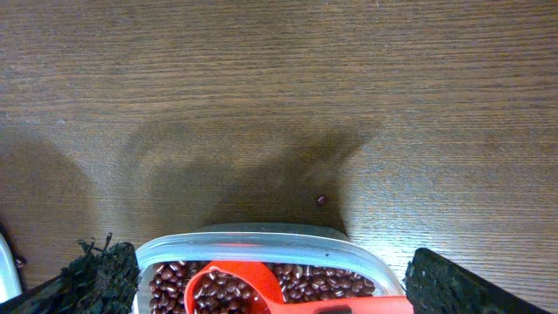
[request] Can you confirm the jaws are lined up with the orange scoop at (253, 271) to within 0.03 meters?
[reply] No.
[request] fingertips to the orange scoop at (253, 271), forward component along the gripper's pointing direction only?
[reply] Around 0.045 meters to go.
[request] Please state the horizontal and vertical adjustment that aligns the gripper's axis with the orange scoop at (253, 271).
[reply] Move 0.013 meters left and 0.053 meters down.
